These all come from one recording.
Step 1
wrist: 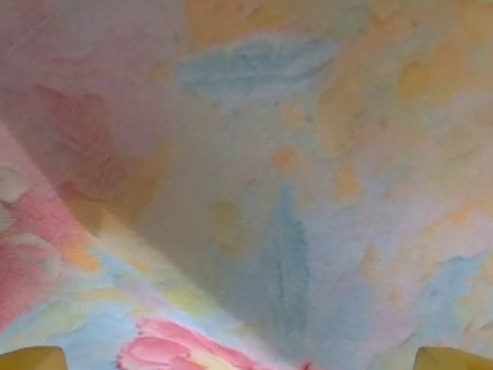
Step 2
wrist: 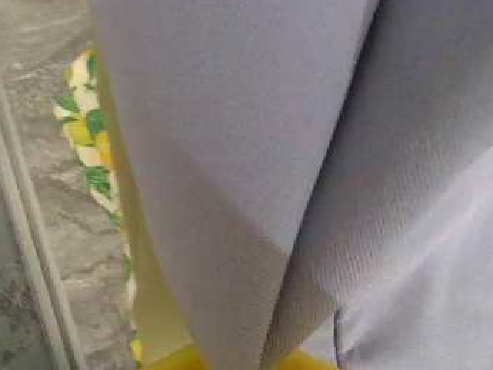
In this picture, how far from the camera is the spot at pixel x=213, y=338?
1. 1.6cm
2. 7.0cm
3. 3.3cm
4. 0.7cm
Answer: 2
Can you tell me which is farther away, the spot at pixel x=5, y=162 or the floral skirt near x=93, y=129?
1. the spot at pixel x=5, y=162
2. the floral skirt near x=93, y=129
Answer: 1
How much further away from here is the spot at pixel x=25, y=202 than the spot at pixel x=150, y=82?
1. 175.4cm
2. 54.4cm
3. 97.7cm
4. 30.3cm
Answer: 4
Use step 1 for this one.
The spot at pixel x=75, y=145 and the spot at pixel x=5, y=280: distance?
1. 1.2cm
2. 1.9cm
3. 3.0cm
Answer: 3
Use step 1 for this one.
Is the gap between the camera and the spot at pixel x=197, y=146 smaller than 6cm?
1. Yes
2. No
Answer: 2
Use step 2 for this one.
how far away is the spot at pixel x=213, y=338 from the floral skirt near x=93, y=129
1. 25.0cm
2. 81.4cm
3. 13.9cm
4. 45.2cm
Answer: 1
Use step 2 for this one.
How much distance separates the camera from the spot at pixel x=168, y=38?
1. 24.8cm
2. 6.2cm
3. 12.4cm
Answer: 2
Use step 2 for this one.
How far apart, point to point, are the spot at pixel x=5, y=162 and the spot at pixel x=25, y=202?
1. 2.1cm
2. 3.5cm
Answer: 2
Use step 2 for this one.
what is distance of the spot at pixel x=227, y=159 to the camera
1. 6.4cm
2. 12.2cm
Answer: 1
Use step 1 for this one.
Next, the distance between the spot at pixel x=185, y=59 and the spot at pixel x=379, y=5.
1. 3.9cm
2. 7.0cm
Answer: 1
